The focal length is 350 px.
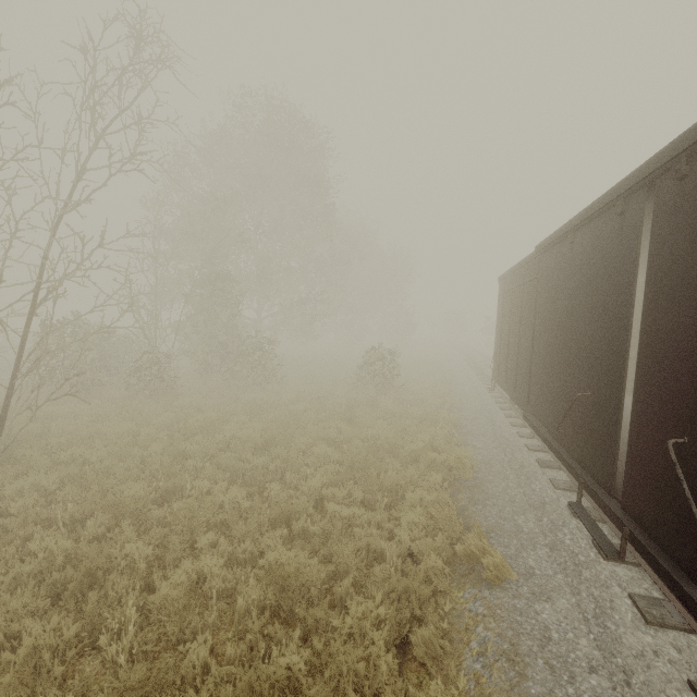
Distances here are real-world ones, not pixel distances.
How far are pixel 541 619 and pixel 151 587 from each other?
499cm

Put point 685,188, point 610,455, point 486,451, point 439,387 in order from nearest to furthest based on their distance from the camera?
point 685,188
point 610,455
point 486,451
point 439,387

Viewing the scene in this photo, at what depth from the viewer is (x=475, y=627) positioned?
405cm

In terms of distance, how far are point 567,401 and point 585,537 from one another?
204 cm

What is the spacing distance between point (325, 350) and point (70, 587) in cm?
3205

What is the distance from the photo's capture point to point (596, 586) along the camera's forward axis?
4305 millimetres

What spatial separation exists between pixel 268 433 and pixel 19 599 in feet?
19.7

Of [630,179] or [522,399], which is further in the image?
[522,399]

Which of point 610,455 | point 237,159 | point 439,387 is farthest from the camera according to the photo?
point 237,159

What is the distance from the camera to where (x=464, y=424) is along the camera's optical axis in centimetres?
1146

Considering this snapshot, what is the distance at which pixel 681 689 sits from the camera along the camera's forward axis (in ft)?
10.1

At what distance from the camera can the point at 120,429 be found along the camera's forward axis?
9750mm

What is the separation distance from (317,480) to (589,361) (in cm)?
521

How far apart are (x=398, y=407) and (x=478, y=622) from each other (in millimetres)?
9095

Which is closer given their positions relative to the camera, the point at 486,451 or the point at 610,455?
the point at 610,455

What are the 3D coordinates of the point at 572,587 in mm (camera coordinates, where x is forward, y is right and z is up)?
(4410, 2832, -3025)

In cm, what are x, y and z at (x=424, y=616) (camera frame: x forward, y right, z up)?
(451, 98, -348)

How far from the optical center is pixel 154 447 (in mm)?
8938

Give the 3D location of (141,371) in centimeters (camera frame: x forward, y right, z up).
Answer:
(1452, -864, -98)

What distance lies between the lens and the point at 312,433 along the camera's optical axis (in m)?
10.1

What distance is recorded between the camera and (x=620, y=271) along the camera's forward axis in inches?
158

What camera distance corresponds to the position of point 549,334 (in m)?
6.52

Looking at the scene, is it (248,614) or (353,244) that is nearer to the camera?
(248,614)
